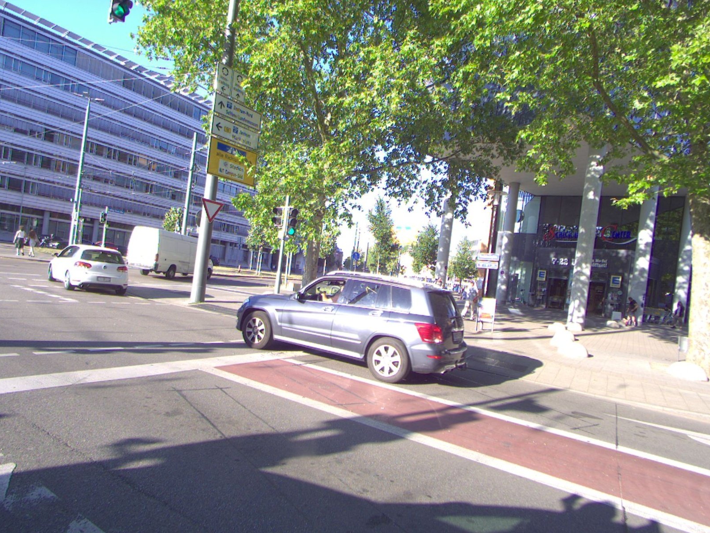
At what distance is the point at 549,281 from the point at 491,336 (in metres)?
21.7

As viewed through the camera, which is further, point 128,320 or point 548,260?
point 548,260

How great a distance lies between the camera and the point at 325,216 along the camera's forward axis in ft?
51.5

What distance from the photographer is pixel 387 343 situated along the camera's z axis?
7.07 metres

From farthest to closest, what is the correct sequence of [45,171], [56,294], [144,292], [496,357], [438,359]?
[45,171] > [144,292] > [56,294] > [496,357] > [438,359]

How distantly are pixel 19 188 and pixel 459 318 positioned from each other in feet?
201

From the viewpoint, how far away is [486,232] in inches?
1567

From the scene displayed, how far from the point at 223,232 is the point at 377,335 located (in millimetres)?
74356

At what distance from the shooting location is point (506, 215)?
35.8m

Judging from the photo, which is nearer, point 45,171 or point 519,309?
point 519,309

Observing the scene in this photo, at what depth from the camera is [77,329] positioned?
7794 mm

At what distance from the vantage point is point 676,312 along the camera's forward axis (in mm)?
28373

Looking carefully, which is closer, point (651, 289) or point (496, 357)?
point (496, 357)

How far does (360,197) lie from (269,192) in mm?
3800

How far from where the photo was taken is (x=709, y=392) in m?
8.98

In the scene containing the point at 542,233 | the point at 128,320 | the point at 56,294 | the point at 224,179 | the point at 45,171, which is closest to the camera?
the point at 128,320

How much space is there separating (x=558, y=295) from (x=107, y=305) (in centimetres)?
3623

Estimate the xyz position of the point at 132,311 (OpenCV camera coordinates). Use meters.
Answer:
(-5.71, 1.10, 11.00)

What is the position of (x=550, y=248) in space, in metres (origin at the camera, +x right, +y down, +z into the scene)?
(15.38, -1.33, 35.19)

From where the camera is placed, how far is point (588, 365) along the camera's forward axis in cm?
1089

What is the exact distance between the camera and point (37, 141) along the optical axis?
5182cm

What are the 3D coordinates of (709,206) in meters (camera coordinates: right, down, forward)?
(9.24, -1.50, 11.78)

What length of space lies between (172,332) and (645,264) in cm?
2882
